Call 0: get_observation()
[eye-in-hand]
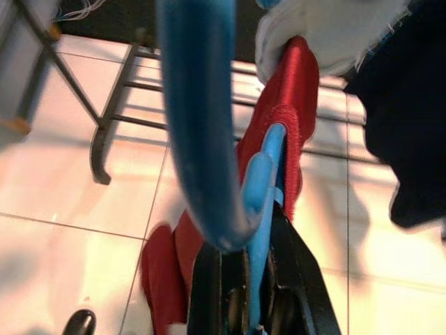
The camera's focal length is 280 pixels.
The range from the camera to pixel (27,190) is 79.0 centimetres.
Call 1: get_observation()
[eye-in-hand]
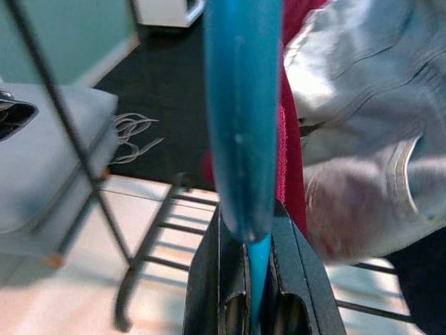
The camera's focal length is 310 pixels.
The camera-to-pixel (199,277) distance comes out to 7.0 centimetres.
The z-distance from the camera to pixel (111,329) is 76.9 centimetres.
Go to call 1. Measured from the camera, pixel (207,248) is 7.5 centimetres away.
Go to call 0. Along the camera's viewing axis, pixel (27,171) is 81.1 centimetres out.
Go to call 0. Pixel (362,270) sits 76.0 centimetres from the camera.
